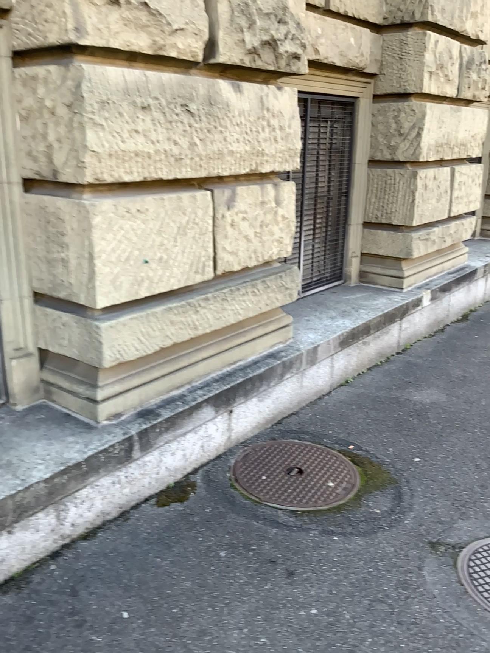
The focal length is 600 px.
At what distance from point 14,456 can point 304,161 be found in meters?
3.32

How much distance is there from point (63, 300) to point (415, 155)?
347 centimetres

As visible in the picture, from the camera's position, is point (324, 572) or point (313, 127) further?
point (313, 127)

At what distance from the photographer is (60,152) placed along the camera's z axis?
2324mm

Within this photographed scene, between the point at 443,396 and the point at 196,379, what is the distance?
1.77m

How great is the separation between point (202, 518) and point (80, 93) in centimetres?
182

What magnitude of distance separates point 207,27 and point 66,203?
3.59 ft

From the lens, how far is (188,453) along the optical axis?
10.0 ft

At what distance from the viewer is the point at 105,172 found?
2.44m

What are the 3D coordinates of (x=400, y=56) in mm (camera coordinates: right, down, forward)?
(1228, -2130, 4702)

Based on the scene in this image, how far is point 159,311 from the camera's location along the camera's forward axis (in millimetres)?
2833

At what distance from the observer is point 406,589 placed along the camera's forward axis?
231 cm

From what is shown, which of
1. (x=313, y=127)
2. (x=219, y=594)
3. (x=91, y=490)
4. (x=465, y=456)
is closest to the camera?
(x=219, y=594)

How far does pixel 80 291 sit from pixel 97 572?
1.09 meters

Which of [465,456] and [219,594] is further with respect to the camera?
[465,456]

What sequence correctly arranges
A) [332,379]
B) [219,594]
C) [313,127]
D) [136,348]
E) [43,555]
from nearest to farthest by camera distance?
[219,594], [43,555], [136,348], [332,379], [313,127]

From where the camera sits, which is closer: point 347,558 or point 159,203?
point 347,558

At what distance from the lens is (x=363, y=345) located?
4490mm

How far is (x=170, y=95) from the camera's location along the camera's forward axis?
2587 millimetres

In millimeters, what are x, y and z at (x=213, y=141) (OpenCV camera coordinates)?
(-151, -892, 2883)

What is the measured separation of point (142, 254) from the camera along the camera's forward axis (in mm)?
2695

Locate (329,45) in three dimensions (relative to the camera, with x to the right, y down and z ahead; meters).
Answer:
(0.60, -1.99, 4.20)

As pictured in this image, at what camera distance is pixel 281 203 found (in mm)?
3553
